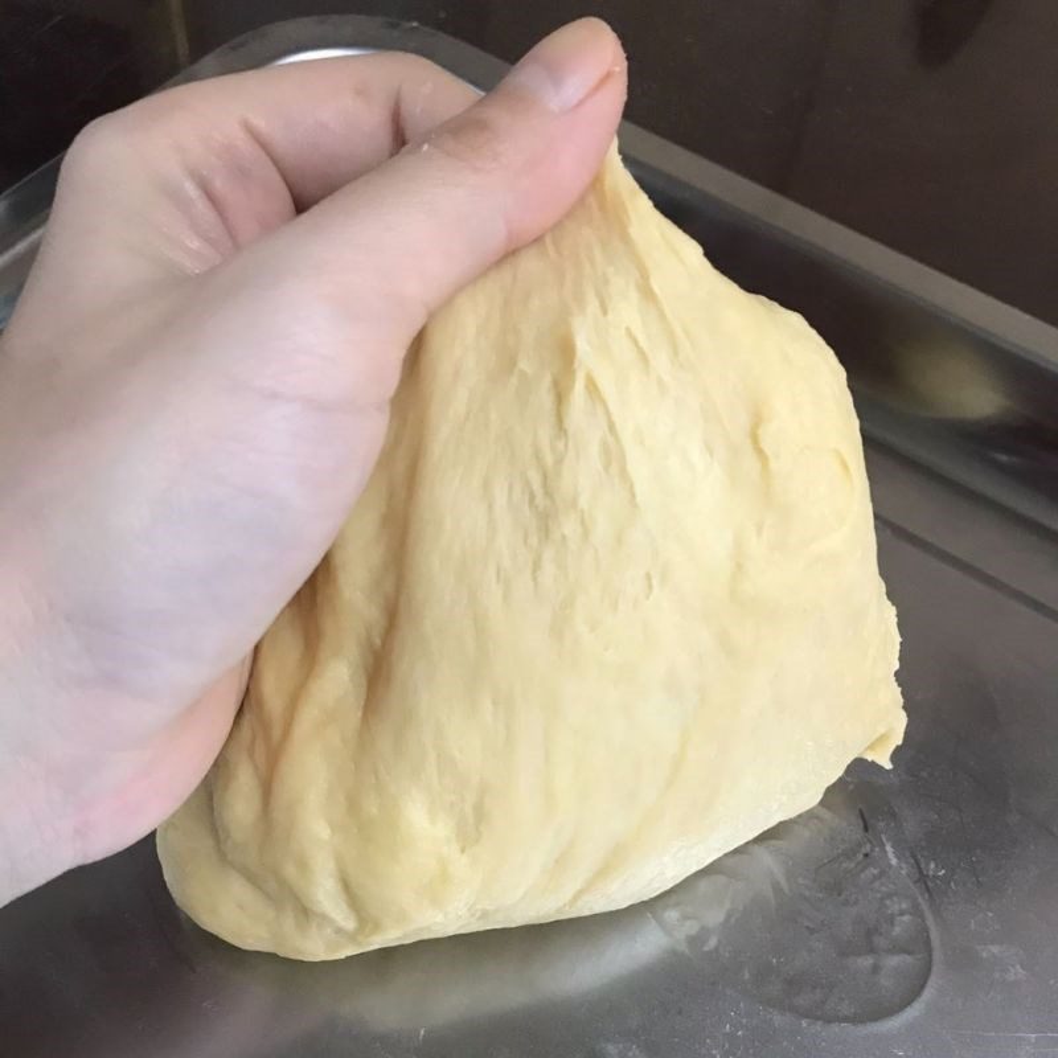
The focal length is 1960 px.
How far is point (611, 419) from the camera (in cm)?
36.4
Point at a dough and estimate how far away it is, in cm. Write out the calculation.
Position in the image: (561, 616)
Endpoints: (290, 954), (792, 319)
Apparent size = √((792 − 290)² + (954 − 319)²) = 809 px
Real size ≈ 15.5 cm
Depth = focal length × real size ÷ apparent size = 1960 × 15.5 ÷ 809 = 37.6 cm
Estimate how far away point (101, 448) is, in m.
0.348
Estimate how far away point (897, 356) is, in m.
0.511
